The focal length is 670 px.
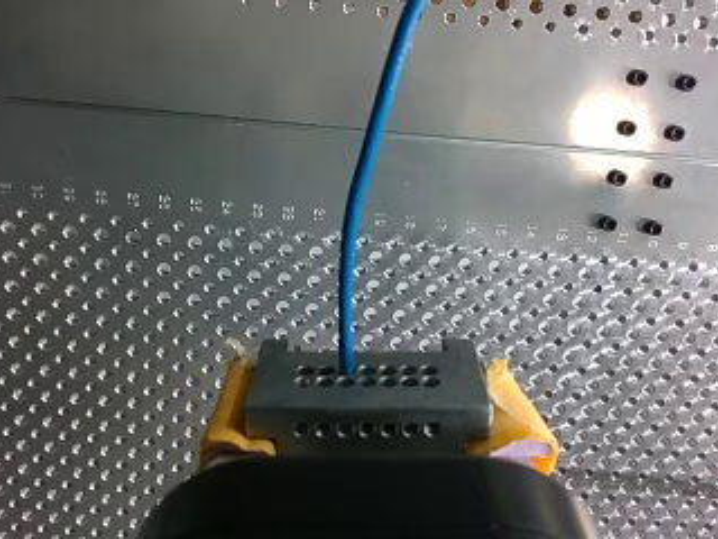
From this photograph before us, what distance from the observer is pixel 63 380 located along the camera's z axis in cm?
46.9

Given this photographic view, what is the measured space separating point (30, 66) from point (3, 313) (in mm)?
163

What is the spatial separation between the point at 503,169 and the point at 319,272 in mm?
136

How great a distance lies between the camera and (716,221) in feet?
1.455

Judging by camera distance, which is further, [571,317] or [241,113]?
[571,317]

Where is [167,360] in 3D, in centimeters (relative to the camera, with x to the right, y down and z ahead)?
(-13.3, 6.3, 46.6)

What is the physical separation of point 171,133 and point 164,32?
59mm

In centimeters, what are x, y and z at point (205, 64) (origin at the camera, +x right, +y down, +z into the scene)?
(-9.3, -12.4, 41.2)

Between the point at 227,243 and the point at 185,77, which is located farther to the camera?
the point at 227,243

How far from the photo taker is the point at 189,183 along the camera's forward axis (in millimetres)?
432

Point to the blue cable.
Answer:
(348, 304)

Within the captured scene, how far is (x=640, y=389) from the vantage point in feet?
1.565

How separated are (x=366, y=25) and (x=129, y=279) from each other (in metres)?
0.223

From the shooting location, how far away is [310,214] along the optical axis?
43.9 cm

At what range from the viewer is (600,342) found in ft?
1.530

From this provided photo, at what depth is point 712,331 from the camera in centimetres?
46.5

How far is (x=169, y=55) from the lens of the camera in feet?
1.347
